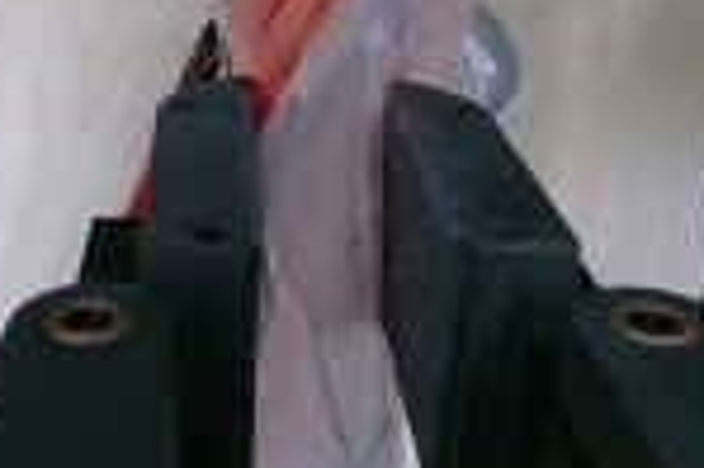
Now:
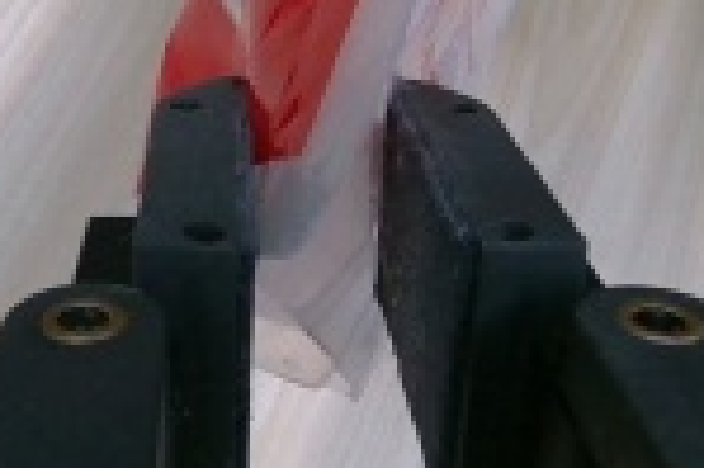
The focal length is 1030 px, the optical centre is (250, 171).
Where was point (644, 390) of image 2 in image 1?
on the gripper
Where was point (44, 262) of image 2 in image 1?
out of view
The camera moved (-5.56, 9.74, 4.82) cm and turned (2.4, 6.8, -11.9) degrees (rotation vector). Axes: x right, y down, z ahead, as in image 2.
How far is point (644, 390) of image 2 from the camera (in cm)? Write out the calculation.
Match in image 1: it moves with the camera, so can't triangulate
Depth ≈ 6.8 cm
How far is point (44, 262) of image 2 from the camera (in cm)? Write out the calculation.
Match in image 1: out of view, so can't triangulate
Depth ≈ 28.2 cm
